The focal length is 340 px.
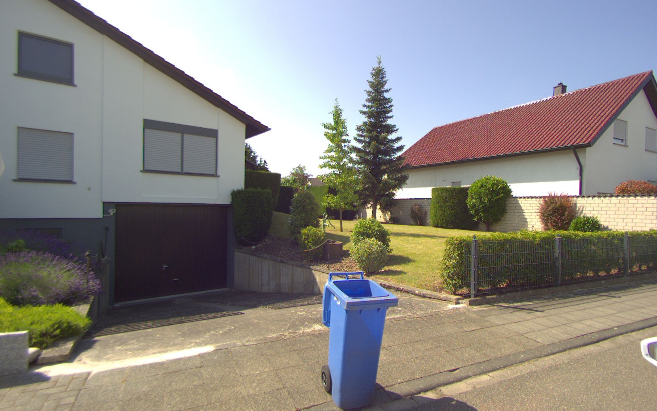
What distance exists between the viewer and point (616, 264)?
27.3 ft

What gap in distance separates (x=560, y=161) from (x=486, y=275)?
13.5 meters

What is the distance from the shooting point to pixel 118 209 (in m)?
11.0

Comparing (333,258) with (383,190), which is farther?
(383,190)

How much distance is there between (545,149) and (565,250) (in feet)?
40.2

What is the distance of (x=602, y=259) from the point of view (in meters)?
7.66

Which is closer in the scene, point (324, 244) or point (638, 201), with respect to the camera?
point (324, 244)

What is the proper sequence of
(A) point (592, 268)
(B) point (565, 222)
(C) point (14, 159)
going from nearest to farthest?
(A) point (592, 268), (C) point (14, 159), (B) point (565, 222)

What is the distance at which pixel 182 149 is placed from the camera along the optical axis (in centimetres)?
1180

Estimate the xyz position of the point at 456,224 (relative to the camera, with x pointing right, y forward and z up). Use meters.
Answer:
(6.30, 16.85, -0.81)

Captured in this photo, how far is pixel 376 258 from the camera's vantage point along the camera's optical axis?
7.50 m

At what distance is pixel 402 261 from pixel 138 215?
8.77 metres

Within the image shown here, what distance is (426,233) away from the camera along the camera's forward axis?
13.1 meters

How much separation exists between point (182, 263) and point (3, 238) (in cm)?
552

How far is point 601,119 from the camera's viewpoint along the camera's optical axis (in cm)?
1547

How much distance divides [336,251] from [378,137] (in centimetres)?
1294

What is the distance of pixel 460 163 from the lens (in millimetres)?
21561

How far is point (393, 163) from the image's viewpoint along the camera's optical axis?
2063 centimetres

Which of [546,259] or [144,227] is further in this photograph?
[144,227]

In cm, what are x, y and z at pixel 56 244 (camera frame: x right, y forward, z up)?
(-567, 695, -73)

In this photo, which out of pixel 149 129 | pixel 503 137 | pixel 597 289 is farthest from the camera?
pixel 503 137

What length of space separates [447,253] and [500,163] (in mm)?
15563

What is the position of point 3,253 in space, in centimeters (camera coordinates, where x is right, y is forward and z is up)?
(-539, 555, -72)
